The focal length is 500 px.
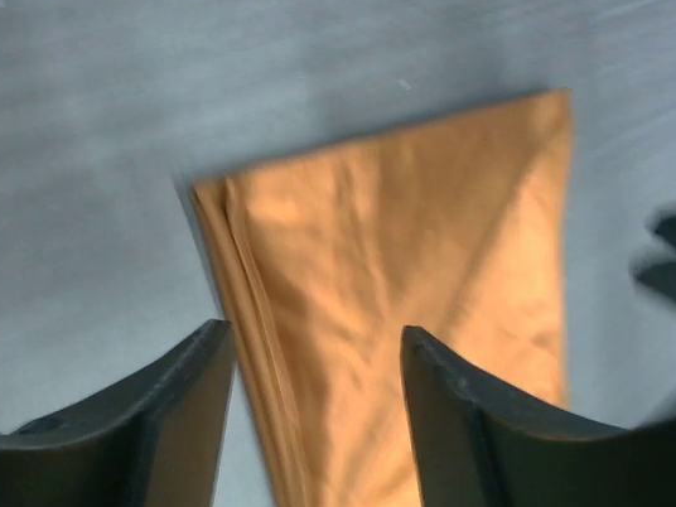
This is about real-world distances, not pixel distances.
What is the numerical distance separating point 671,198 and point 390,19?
0.333 meters

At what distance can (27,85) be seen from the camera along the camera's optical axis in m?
0.171

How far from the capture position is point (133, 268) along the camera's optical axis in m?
0.201

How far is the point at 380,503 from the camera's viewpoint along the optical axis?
30.1 cm

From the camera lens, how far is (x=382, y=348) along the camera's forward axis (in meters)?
0.282

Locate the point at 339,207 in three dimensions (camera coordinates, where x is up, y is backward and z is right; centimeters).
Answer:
(2.3, -24.9, 0.1)

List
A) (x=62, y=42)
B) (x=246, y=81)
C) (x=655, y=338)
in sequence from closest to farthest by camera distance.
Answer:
(x=62, y=42) → (x=246, y=81) → (x=655, y=338)

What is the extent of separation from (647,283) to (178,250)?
187mm

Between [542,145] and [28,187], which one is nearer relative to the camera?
[28,187]

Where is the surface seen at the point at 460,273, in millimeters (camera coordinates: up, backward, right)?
(-12, -307, 76)

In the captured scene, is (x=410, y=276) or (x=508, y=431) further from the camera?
(x=410, y=276)

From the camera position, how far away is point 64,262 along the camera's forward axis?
0.186 m

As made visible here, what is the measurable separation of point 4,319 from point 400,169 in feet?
0.629

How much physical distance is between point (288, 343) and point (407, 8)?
179 millimetres

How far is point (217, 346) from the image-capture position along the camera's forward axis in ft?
0.415

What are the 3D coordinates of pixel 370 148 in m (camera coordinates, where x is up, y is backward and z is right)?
(0.053, -0.252, 0.016)

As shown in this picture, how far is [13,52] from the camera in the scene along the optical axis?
0.168m

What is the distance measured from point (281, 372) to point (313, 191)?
9.2 centimetres

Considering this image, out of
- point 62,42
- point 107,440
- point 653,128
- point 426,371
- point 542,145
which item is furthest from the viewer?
point 653,128

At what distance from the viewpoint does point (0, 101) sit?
0.168 m

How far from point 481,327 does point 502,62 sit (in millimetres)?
164

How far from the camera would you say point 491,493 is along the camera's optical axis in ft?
0.235

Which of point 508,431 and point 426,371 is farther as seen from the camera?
point 426,371
